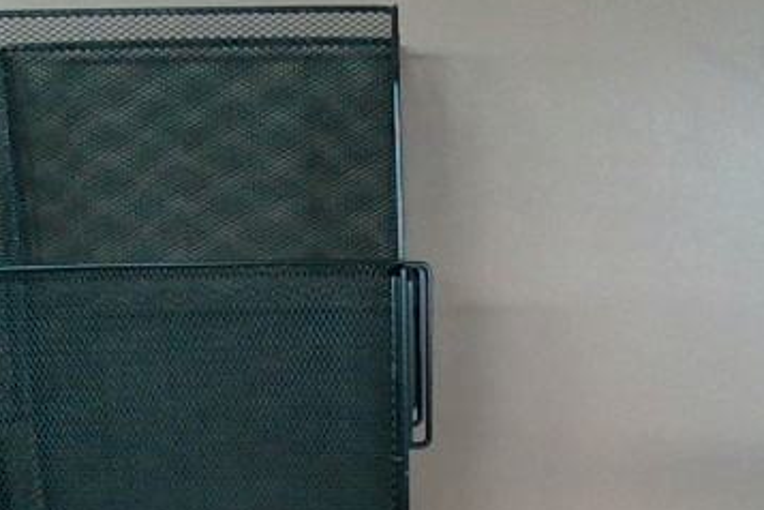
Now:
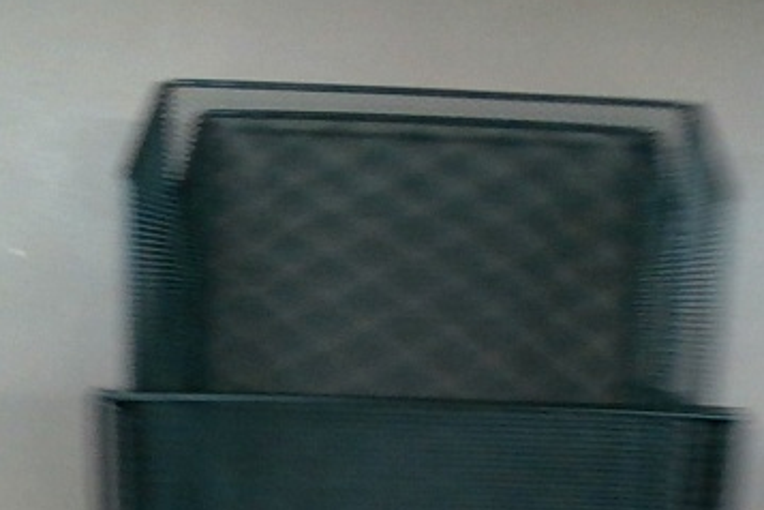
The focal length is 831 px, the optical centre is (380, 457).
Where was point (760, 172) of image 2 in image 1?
[492, 64]
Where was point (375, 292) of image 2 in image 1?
[161, 197]
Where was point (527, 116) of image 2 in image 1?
[278, 29]
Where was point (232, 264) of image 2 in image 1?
[33, 180]
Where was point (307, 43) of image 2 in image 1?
out of view
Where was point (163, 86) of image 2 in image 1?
out of view
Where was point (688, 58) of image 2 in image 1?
out of view
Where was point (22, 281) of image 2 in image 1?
out of view
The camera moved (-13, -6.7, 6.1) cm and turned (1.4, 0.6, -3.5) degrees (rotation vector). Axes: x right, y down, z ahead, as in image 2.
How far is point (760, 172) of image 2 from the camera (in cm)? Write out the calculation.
Match in image 1: (492, 64)
Lens distortion: small
Without the rotation = (492, 64) rotated by (-1.4, -0.6, 3.5) degrees = (505, 96)
Disparity in x = 505 - 760 = -255 px
Pixels from centre = 505 - 380 = 125 px
Depth = (focal length · move right - pixels from centre · move ahead) / disparity = (831 · (-13) - 125 · 6.1) / (-255) = (-10803 - 762.5) / (-255) = -11565.5 / (-255) = 45.4 cm
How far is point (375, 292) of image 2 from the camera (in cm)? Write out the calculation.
Match in image 1: (161, 197)
Lens distortion: small
Without the rotation = (161, 197) rotated by (-1.4, -0.6, 3.5) degrees = (169, 205)
Disparity in x = 169 - 375 = -206 px
Pixels from centre = 169 - 380 = -211 px
Depth = (focal length · move right - pixels from centre · move ahead) / disparity = (831 · (-13) - (-211) · 6.1) / (-206) = (-10803 - (-1287.1)) / (-206) = -9515.9 / (-206) = 46.2 cm
